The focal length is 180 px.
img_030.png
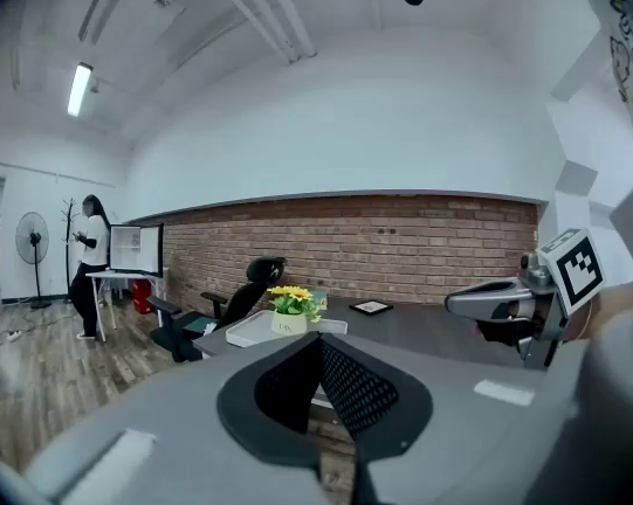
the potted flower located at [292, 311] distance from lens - 57.0 cm.
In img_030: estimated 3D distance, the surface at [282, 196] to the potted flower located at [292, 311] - 81.8 cm.
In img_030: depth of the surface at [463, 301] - 16.8 cm.
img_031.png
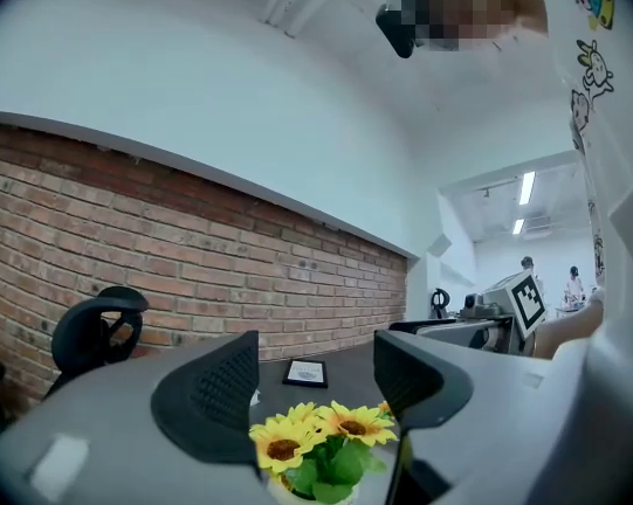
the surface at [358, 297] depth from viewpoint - 105.6 cm.
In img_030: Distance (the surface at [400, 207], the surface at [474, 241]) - 51.6 cm.
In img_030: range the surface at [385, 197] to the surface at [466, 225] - 54.3 cm.
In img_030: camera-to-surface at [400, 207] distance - 101.3 cm.
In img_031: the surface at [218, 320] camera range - 57.0 cm.
